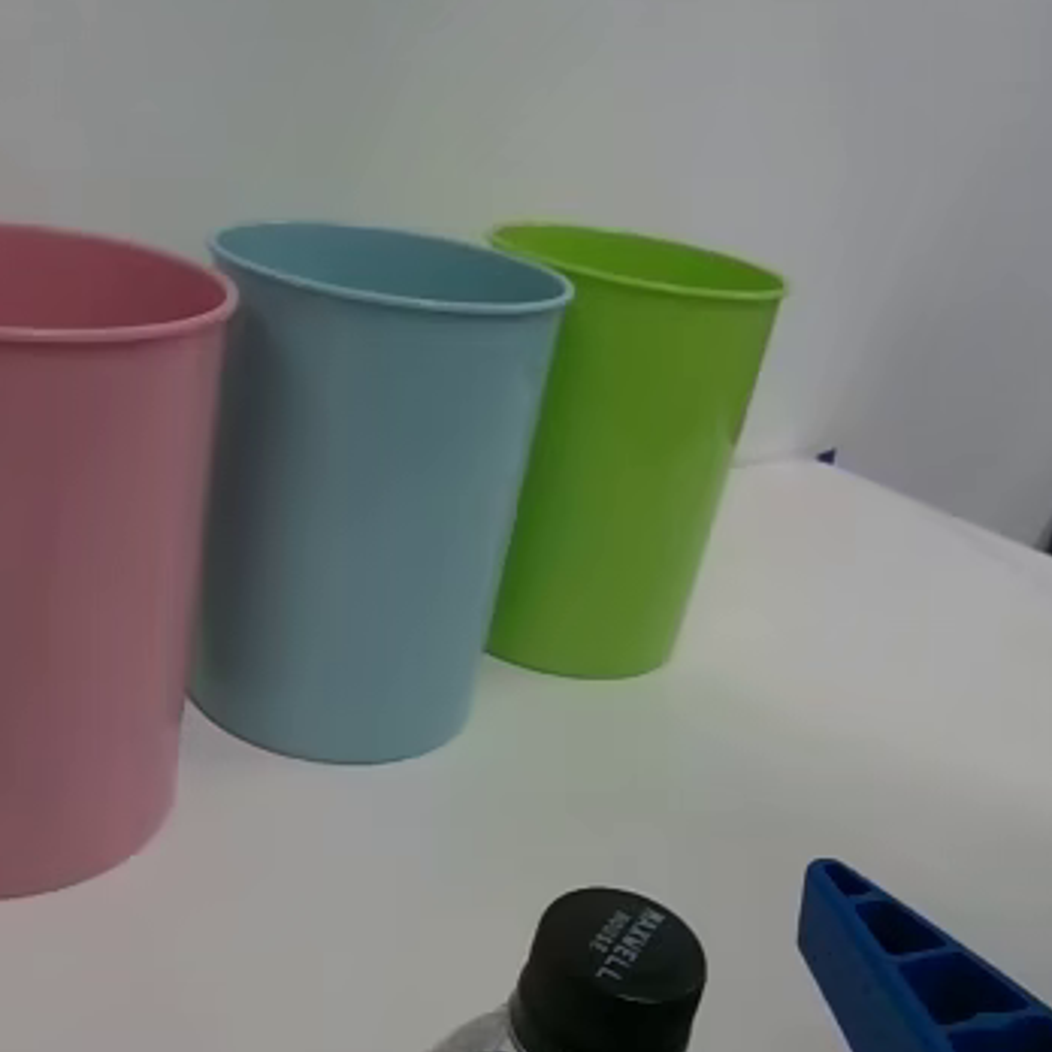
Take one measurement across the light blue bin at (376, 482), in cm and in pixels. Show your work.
Physical span ≈ 26.6 cm
Edge pixels: (367, 762), (393, 231)
Apparent span = √((393 − 367)² + (762 − 231)²) = 532 px
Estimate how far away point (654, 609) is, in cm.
67.2
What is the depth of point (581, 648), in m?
0.672
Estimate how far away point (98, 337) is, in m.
0.368
